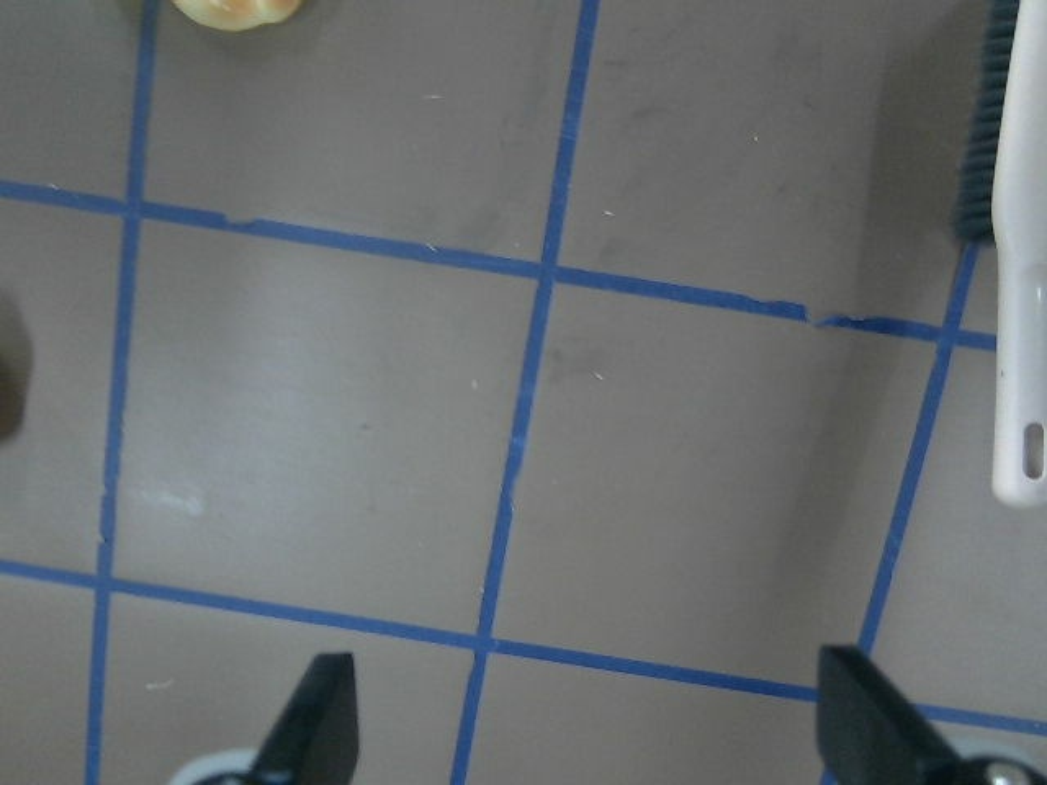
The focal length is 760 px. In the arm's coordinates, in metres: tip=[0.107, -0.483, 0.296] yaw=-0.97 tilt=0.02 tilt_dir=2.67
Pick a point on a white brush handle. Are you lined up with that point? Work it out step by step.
White brush handle: at (1020, 187)
Where the gripper would land: (558, 434)
Offset right in the image ≈ 0.228 m
Offset up in the image ≈ 0.131 m
Image right, in the arm's axes = (cos(yaw), sin(yaw)) = (cos(-0.97), sin(-0.97)) = (0.565, -0.825)
Image up, in the arm's axes = (-sin(yaw), cos(yaw)) = (0.825, 0.565)
Move = offset right × image right + offset up × image up = 0.228 × (0.565, -0.825) + 0.131 × (0.825, 0.565) = (0.237, -0.114) m
New position = tip + move = (0.107, -0.483) + (0.237, -0.114) = (0.344, -0.597) m
Distance to move = √(0.237² + (-0.114)²) = 0.263 m
Lined up (within 0.02 m)? 0.263 ≥ 0.02, so no
